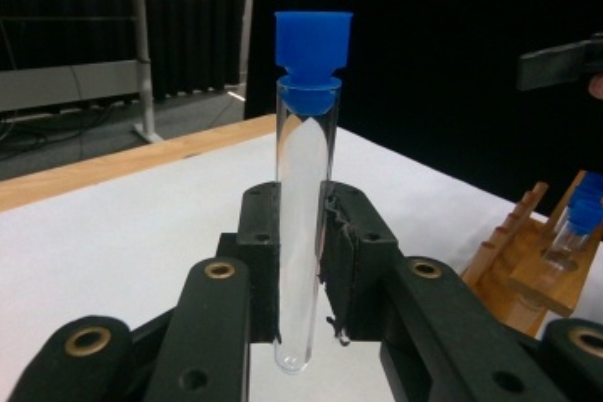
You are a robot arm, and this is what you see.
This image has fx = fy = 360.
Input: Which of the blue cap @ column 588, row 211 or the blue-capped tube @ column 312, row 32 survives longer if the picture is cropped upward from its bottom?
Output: The blue-capped tube
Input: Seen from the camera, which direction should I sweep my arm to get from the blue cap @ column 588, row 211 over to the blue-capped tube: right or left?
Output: Left
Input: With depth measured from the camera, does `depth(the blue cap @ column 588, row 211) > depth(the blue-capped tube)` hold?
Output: Yes
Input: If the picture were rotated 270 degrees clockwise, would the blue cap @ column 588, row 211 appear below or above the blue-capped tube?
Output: Above
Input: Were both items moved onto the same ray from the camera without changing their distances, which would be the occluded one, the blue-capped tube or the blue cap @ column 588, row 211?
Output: The blue cap
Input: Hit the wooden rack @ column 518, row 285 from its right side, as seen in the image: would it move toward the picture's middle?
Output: Yes
